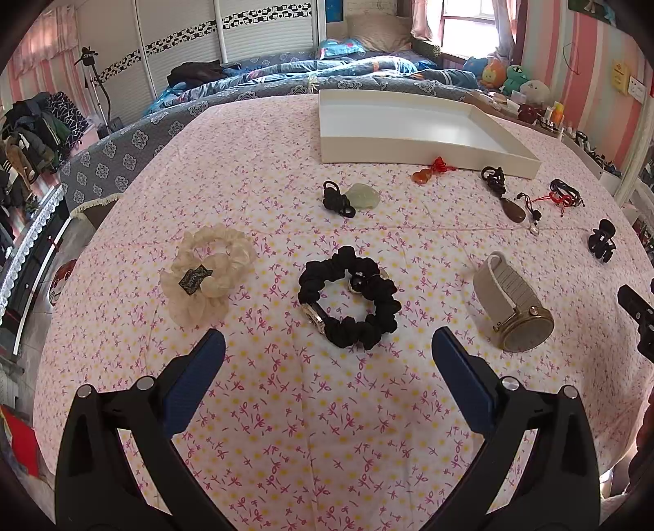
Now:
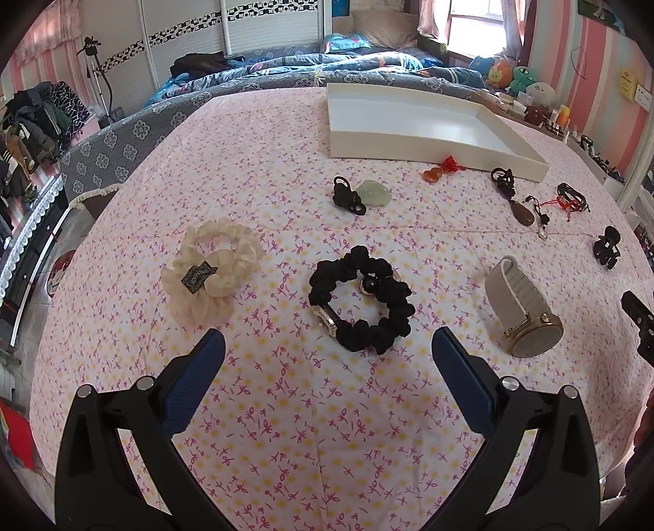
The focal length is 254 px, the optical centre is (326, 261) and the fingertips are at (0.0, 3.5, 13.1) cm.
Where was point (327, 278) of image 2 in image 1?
[315, 277]
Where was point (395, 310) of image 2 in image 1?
[382, 307]
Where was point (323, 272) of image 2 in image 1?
[311, 272]
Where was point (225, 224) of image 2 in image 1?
[220, 229]
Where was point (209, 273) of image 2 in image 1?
[204, 275]
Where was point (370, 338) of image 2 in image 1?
[357, 334]
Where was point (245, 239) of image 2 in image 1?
[238, 243]
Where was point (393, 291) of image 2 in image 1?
[379, 289]
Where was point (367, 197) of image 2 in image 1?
[356, 200]
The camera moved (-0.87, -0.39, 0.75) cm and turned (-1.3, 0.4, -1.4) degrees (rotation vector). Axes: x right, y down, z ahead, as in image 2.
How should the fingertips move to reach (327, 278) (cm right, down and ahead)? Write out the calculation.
Same point in image 1: (315, 277)
Lens distortion: small
Corrected for the turn = (315, 277) rotated by (1.3, -0.4, 1.4) degrees = (313, 271)
Parallax in x = 313 − 327 = -14 px
Pixels from centre = 313 − 326 = -13 px
Depth = (focal length × move right − pixels from centre × move ahead) ÷ parallax = (254 × (-0.87) − (-13) × 0.75) ÷ (-14) = (-220.98 − (-9.75)) ÷ (-14) = -211.23 ÷ (-14) = 15.1 cm
Right of the camera = (x − centre x) × depth ÷ focal length = (327 − 326) × 15.1 ÷ 254 = 0.1 cm
Down from the camera = (y − centre y) × depth ÷ focal length = (278 − 261) × 15.1 ÷ 254 = 1.0 cm
Offset = (right, down, depth) − fingertips = (0.1, 1.0, 15.1) − (0.0, 3.5, 13.1) = (0.1, -2.5, 2.0) cm
Between the fingers? no
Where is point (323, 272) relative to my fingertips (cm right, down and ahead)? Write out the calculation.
Same point in image 1: (311, 272)
Lens distortion: small
Corrected for the turn = (311, 272) rotated by (1.3, -0.4, 1.4) degrees = (309, 266)
Parallax in x = 309 − 323 = -14 px
Pixels from centre = 309 − 326 = -17 px
Depth = (focal length × move right − pixels from centre × move ahead) ÷ parallax = (254 × (-0.87) − (-17) × 0.75) ÷ (-14) = (-220.98 − (-12.75)) ÷ (-14) = -208.23 ÷ (-14) = 14.9 cm
Right of the camera = (x − centre x) × depth ÷ focal length = (323 − 326) × 14.9 ÷ 254 = -0.2 cm
Down from the camera = (y − centre y) × depth ÷ focal length = (272 − 261) × 14.9 ÷ 254 = 0.6 cm
Offset = (right, down, depth) − fingertips = (-0.2, 0.6, 14.9) − (0.0, 3.5, 13.1) = (-0.2, -2.9, 1.8) cm
Between the fingers? no
